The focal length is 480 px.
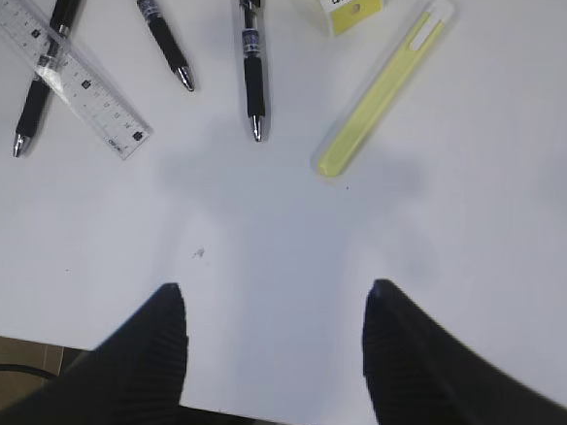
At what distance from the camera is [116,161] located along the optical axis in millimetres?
325

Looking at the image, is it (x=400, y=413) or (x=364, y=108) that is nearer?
(x=400, y=413)

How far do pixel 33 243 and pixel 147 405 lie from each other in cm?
28.5

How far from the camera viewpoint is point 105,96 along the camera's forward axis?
322 mm

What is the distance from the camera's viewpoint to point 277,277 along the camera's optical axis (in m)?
0.307

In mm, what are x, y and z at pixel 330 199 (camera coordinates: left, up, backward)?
(-30, 8, -304)

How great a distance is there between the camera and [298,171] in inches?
12.09

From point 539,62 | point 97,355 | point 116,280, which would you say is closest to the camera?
point 97,355

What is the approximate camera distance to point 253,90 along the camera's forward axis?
30.3cm

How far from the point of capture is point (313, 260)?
30.4cm

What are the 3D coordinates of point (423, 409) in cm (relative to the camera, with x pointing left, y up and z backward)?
(-2.3, -3.2, -8.1)

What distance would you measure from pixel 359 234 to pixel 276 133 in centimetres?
8.5

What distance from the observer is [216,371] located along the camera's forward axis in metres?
0.310

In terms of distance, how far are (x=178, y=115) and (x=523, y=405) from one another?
0.287 m

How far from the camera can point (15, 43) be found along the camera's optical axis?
0.328 metres

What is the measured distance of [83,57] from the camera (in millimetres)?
332

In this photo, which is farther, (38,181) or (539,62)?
(38,181)

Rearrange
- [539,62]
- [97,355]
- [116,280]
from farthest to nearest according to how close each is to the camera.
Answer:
[116,280]
[539,62]
[97,355]

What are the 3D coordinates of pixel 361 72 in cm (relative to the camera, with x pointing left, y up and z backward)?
(-5.0, 9.0, -30.4)

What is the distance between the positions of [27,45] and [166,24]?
0.099 m

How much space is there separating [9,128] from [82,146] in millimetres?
57

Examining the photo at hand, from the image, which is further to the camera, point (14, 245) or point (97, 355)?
point (14, 245)

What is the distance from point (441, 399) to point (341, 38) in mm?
273
